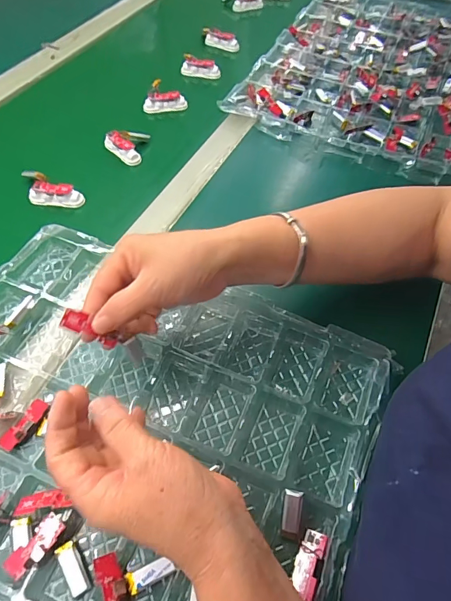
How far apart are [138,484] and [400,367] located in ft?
0.823

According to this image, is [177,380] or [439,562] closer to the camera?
[439,562]

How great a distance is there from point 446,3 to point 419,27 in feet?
0.460

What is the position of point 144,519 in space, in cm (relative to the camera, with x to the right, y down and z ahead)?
(-4.2, 11.7, 21.8)

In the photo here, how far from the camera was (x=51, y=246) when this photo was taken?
1.400 ft

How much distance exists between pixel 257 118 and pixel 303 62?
19.1 centimetres

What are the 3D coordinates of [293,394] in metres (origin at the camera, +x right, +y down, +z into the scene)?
(0.061, 0.083, 0.354)

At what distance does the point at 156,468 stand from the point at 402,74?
69.9 centimetres

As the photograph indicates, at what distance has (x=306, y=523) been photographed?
0.303m

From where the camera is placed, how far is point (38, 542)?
0.929ft

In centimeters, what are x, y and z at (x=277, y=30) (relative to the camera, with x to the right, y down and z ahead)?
(11.3, -57.0, 85.4)

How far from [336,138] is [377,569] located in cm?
48.6

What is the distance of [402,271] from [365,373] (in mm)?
102

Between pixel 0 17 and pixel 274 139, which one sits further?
pixel 0 17

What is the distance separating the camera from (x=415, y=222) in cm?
35.0

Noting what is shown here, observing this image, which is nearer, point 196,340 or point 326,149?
point 196,340

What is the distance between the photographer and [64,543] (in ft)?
0.949

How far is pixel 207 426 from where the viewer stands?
0.343m

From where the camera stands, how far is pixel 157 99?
58.4 centimetres

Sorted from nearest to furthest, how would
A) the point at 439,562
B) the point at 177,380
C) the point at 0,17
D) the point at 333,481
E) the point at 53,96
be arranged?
the point at 439,562 < the point at 333,481 < the point at 177,380 < the point at 53,96 < the point at 0,17

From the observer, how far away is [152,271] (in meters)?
0.299

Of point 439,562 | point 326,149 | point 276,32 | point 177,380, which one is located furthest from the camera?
point 276,32

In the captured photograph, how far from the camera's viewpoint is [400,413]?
291mm
